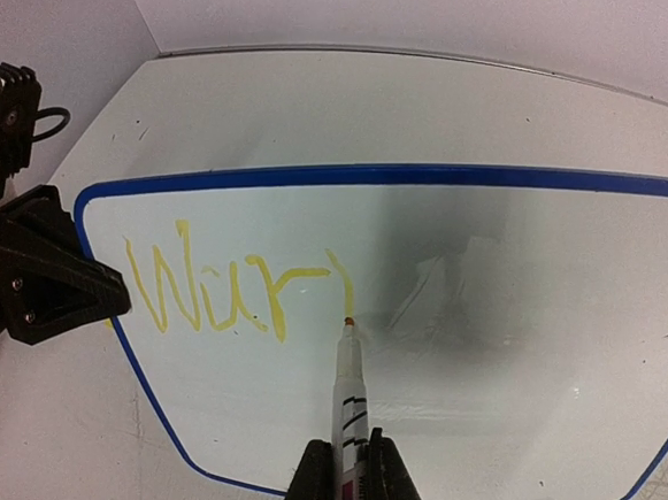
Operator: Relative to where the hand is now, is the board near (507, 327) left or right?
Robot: Right, I think.
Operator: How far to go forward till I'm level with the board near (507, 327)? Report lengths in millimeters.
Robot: Roughly 50 mm ahead of the tips.
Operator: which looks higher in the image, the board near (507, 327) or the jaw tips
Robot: The board near (507, 327) is higher in the image.
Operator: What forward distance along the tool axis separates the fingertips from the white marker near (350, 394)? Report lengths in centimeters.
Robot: It's 1.8 cm.
